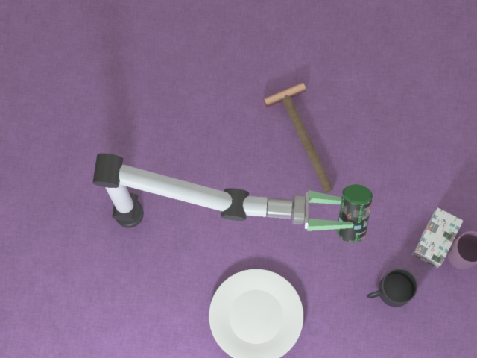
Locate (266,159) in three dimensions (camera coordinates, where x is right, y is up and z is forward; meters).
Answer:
(0.071, 0.050, 2.798)

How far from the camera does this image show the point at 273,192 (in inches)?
109.42

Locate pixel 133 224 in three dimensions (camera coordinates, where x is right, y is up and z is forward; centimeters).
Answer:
(-26.3, -11.4, 273.2)

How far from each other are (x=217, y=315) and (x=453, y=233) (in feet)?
2.009

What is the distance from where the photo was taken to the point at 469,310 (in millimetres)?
2710

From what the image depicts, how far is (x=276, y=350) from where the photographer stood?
8.779 ft

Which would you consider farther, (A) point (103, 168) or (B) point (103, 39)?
(B) point (103, 39)

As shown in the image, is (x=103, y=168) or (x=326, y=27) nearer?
(x=103, y=168)

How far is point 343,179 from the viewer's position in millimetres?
2785

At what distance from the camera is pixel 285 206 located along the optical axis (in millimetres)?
2400

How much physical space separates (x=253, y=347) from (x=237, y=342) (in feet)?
0.131

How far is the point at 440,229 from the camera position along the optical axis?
8.792 ft

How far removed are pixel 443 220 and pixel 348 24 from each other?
0.582m

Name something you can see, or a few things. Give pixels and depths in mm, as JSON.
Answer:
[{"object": "hammer", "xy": [300, 129], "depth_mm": 2789}, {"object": "box", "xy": [437, 238], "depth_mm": 2675}]

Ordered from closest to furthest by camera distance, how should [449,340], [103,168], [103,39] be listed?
[103,168], [449,340], [103,39]

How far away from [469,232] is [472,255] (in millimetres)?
119

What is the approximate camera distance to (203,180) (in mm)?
2788

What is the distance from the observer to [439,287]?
107.22 inches
